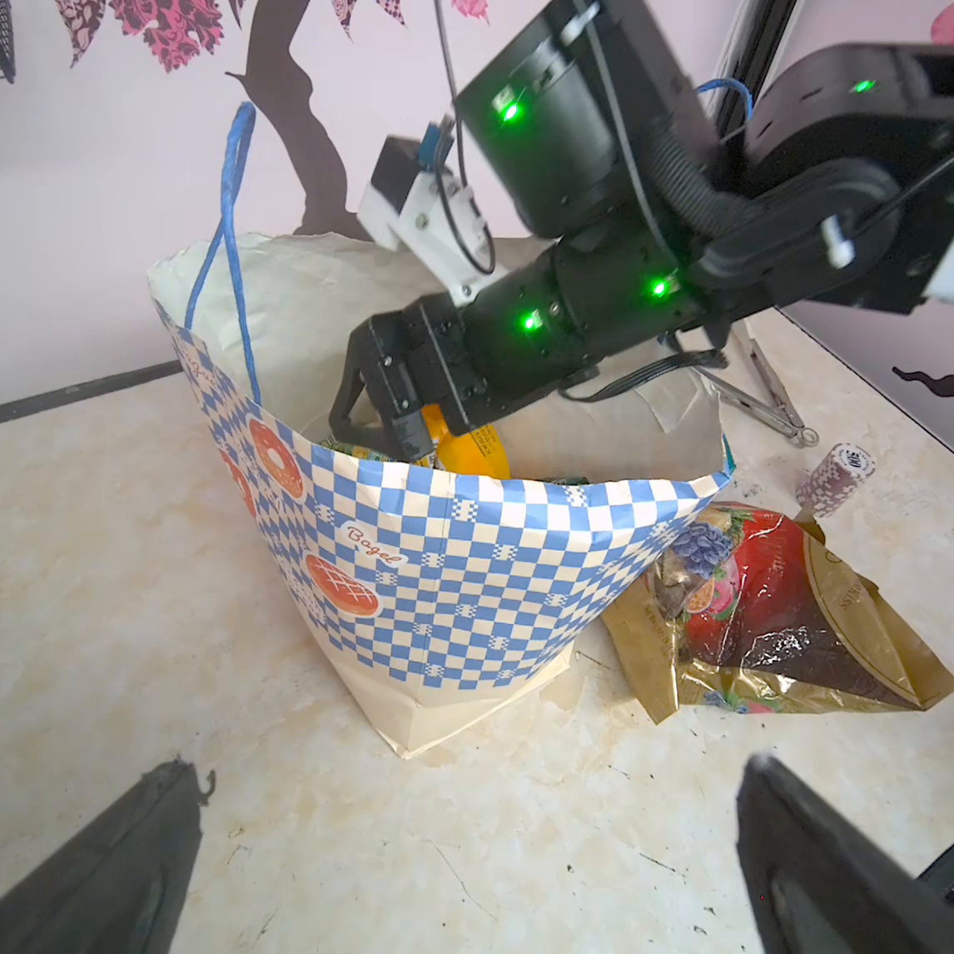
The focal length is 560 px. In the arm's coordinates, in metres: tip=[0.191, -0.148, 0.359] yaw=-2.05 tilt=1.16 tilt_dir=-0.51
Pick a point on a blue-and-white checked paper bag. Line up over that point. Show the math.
Blue-and-white checked paper bag: pixel (449, 577)
Going straight down, the gripper lands at: (435, 922)
Offset right in the picture ≈ 0.002 m
Offset up in the picture ≈ 0.115 m
Picture right, in the arm's axes = (cos(yaw), sin(yaw)) = (cos(-2.05), sin(-2.05)) = (-0.461, -0.887)
Picture up, in the arm's axes = (-sin(yaw), cos(yaw)) = (0.887, -0.461)
Move = offset right * picture right + offset up * picture up = 0.002 * (-0.461, -0.887) + 0.115 * (0.887, -0.461) = (0.101, -0.055) m
Target = tip + move = (0.191, -0.148) + (0.101, -0.055) = (0.292, -0.203) m
Distance to move = sqrt(0.101^2 + (-0.055)^2) = 0.115 m
Lined up to begin with (within 0.02 m)? 0.115 >= 0.02, so no
